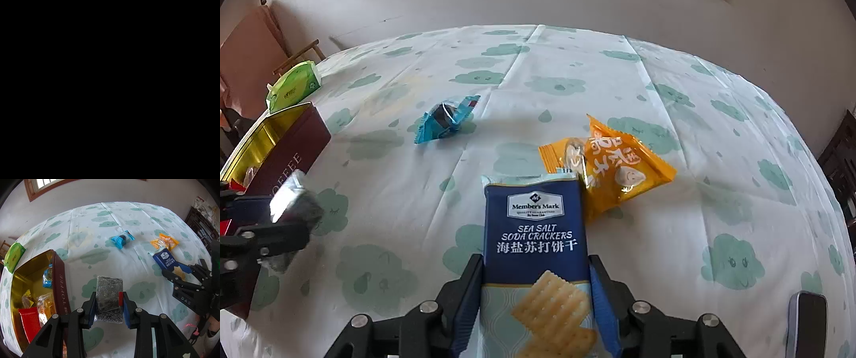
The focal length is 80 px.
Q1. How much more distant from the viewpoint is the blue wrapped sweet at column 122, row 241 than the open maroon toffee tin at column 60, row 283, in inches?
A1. 2.0 in

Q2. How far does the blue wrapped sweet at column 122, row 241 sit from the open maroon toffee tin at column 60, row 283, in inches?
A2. 6.4 in

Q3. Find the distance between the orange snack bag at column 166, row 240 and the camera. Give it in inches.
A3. 7.2 in

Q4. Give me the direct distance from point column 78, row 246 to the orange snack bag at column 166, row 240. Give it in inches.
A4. 9.5 in

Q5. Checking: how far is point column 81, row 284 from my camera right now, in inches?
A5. 6.4 in

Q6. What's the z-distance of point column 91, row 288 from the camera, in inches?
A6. 6.3 in

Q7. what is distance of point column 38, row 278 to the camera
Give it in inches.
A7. 6.6 in

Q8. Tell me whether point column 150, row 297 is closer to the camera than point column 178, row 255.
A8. Yes

